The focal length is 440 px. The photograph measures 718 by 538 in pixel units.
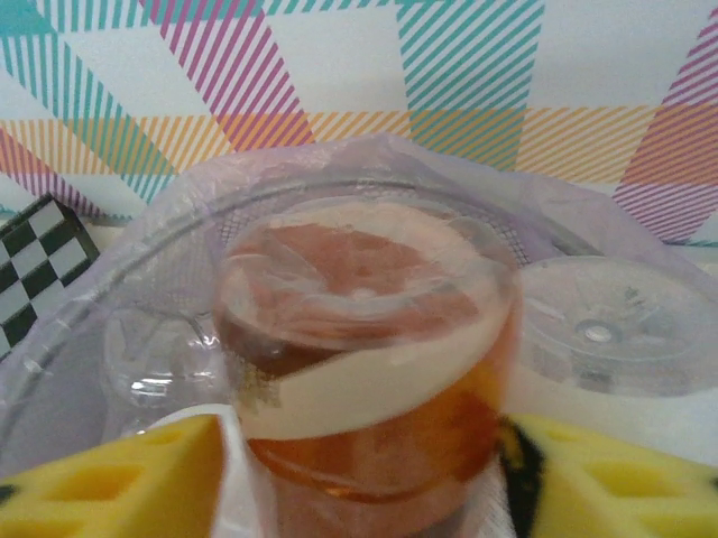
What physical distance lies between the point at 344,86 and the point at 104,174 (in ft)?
1.11

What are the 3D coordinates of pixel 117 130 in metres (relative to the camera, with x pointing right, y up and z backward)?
(-0.235, 0.139, -0.434)

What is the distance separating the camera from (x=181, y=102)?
381 mm

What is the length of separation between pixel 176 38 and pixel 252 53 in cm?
5.7

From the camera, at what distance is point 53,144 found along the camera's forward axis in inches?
18.73

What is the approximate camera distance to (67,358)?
18.4 centimetres

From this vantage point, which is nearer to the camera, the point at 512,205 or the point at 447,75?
the point at 512,205

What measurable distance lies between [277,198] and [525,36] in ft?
0.64

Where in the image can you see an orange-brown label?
[449, 421]

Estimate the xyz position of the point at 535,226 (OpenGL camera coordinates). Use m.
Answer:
(0.065, 0.016, -0.157)

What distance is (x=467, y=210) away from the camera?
0.17 meters

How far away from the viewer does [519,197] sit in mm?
159

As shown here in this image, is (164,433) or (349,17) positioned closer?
(164,433)

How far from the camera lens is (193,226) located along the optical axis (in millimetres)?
197

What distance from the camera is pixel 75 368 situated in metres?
0.19

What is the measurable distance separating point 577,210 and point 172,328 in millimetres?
188

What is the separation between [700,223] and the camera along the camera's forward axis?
1.338ft

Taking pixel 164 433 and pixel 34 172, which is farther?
pixel 34 172
